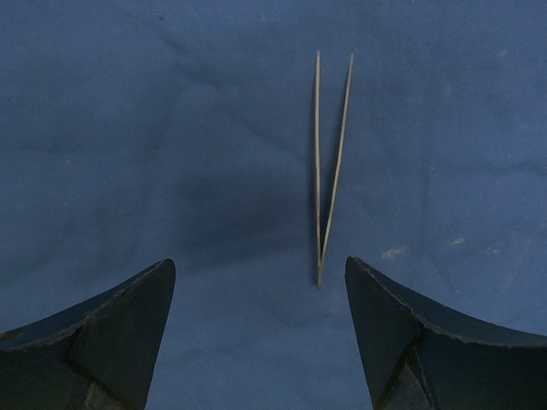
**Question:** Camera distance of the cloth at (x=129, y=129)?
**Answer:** 16.1 centimeters

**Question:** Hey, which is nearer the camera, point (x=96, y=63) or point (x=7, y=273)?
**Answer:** point (x=96, y=63)

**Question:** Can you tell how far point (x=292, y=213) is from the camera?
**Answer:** 18.8 centimeters

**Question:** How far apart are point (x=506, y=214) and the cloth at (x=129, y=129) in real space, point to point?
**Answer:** 22.6 centimeters

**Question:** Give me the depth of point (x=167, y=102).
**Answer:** 15.9 centimeters

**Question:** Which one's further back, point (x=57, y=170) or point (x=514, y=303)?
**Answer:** point (x=514, y=303)

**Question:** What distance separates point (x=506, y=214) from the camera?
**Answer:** 20.8 centimeters

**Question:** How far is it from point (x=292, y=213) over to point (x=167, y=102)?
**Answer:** 8.6 centimeters

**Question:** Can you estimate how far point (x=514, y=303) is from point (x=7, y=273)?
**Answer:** 32.0 centimeters

